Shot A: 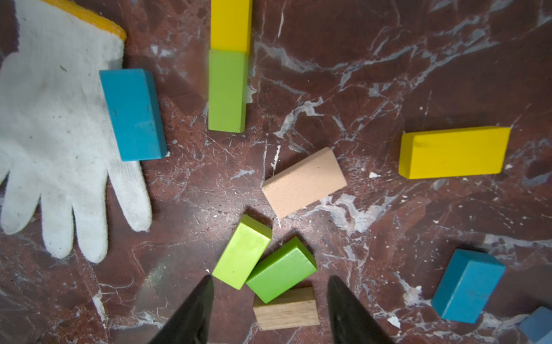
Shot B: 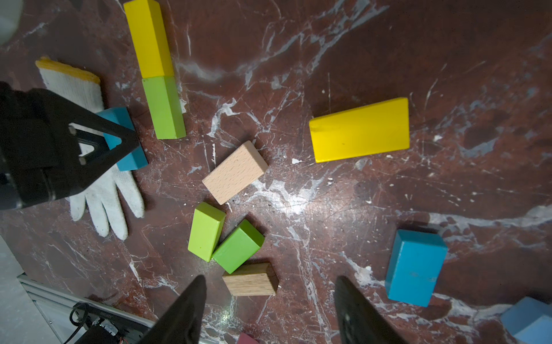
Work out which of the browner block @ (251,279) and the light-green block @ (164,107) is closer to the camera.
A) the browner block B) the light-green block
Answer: B
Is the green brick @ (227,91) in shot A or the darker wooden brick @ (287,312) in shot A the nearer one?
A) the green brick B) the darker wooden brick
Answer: A
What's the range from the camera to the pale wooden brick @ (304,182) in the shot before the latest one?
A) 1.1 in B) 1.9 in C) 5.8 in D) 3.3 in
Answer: C
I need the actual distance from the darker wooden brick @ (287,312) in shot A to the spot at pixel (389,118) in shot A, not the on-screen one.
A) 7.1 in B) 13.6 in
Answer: A
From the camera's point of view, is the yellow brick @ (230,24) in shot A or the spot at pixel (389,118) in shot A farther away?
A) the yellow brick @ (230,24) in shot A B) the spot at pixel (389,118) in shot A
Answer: B
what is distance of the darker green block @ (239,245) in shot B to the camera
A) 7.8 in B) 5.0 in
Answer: A
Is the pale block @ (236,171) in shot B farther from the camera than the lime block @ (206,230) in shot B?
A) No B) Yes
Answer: A
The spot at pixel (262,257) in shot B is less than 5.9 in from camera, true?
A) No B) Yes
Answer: A
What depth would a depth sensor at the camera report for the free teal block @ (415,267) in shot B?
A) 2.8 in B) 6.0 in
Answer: B
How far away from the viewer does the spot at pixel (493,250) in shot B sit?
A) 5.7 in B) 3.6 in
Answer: A
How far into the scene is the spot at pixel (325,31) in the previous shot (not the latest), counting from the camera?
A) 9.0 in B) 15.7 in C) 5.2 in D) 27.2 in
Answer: C
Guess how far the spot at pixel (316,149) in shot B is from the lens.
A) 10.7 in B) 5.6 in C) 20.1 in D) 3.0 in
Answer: B
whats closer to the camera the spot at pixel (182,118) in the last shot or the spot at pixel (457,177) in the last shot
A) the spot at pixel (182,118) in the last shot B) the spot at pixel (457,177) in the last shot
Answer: B
